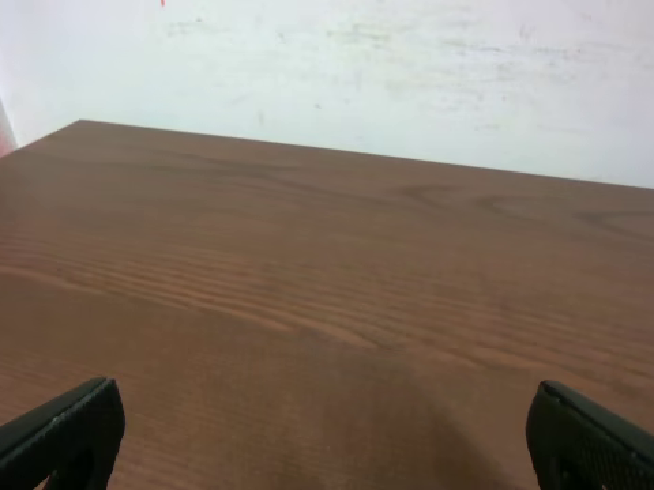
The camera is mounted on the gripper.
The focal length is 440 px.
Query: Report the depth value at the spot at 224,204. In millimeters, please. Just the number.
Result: 493
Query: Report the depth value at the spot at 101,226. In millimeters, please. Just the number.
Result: 448
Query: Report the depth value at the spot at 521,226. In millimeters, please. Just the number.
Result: 474
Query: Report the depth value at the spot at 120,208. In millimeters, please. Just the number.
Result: 478
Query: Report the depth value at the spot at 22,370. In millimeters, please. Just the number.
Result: 296
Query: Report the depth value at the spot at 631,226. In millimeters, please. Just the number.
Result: 481
